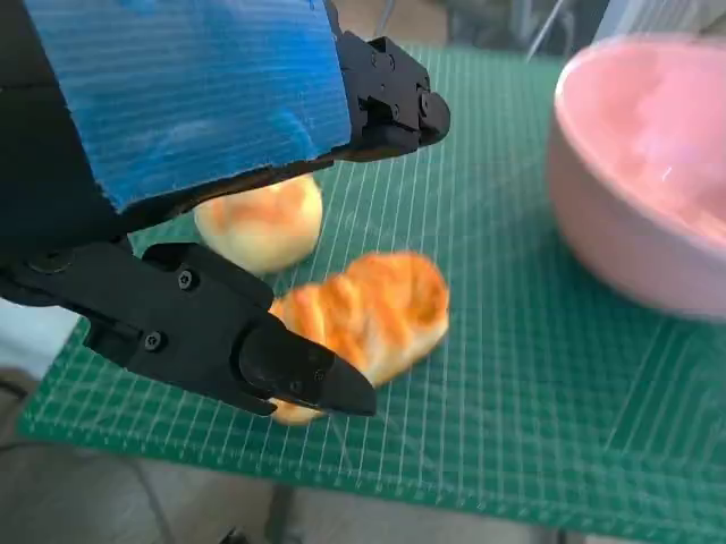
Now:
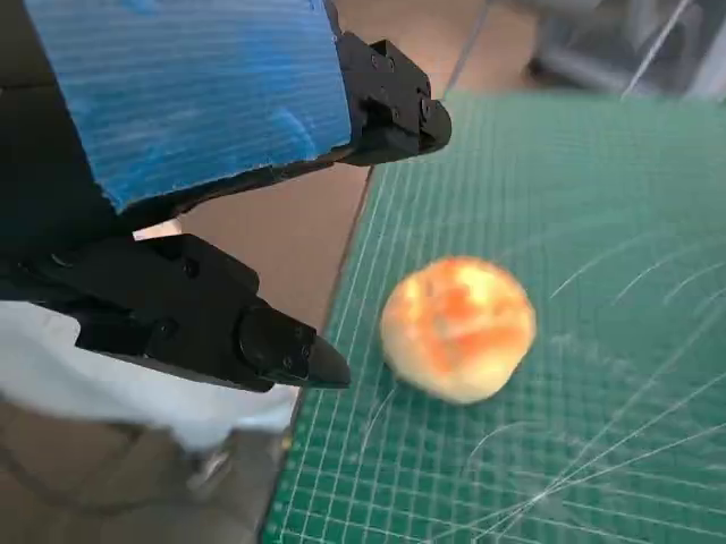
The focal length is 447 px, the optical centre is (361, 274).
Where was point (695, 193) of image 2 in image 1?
[493, 119]
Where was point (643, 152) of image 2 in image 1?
[463, 88]
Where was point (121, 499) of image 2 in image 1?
out of view
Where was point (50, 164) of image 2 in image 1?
on the gripper
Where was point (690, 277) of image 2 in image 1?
[470, 175]
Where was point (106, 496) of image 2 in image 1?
out of view
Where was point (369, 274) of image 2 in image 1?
hidden
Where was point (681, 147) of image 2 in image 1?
[493, 87]
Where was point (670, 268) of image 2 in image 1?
[458, 168]
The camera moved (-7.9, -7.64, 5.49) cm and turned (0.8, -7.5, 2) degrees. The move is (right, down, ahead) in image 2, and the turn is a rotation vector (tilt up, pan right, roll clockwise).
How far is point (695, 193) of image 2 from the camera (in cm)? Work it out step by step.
Same point in image 1: (493, 119)
Lens distortion: small
With the camera's turn undone = (493, 119) rotated by (-0.8, 7.5, -2) degrees = (553, 113)
Parallax in x = 553 - 695 = -142 px
Pixels from centre = 553 - 361 = 192 px
Depth = (focal length * move right - pixels from centre * move ahead) / parallax = (447 * (-7.9) - 192 * 5.49) / (-142) = (-3531.3 - 1054.08) / (-142) = -4585.38 / (-142) = 32.3 cm
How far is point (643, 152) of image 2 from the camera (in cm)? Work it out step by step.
Same point in image 1: (463, 88)
Lens distortion: small
With the camera's turn undone = (463, 88) rotated by (-0.8, 7.5, -2) degrees = (519, 84)
Parallax in x = 519 - 643 = -124 px
Pixels from centre = 519 - 361 = 158 px
Depth = (focal length * move right - pixels from centre * move ahead) / parallax = (447 * (-7.9) - 158 * 5.49) / (-124) = (-3531.3 - 867.42) / (-124) = -4398.72 / (-124) = 35.5 cm
